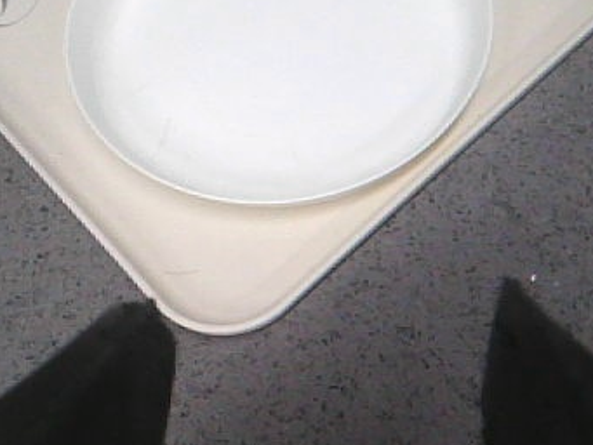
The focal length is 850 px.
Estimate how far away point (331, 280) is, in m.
0.329
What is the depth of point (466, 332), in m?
0.316
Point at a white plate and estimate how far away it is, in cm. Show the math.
Location: (279, 32)
Edge pixels: (68, 32), (489, 32)
Size in the image = 489 − 68 = 421 px
True size ≈ 18.2 cm
Distance from the camera = focal length × true size ÷ size in the image = 850 × 18.2 ÷ 421 = 36.7 cm
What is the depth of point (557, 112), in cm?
35.9
